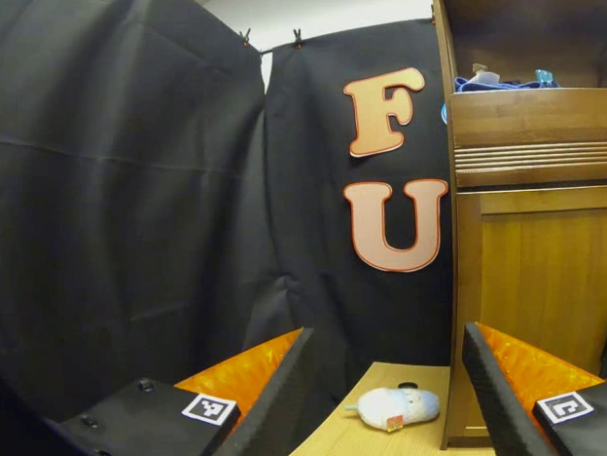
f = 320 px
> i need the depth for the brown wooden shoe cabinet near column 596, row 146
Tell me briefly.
Roughly 0.258 m.
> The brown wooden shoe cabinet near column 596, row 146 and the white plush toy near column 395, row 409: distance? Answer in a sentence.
It comes to 0.691 m.
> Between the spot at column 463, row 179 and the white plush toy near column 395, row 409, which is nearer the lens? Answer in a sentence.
It looks like the spot at column 463, row 179 is nearer.
